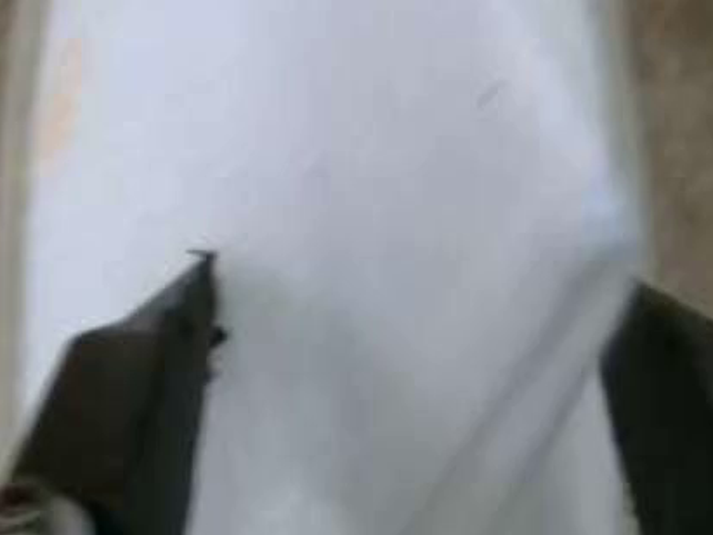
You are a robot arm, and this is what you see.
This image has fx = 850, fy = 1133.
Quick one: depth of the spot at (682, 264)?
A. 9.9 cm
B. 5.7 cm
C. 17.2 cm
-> C
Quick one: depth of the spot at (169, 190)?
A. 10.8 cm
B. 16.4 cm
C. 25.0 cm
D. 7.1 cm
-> B
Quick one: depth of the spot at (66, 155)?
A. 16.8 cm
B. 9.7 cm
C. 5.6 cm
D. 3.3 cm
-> A
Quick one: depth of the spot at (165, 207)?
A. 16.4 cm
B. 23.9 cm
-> A
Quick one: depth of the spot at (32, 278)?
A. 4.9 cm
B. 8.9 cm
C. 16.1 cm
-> C
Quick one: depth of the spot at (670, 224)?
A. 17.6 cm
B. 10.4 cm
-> A
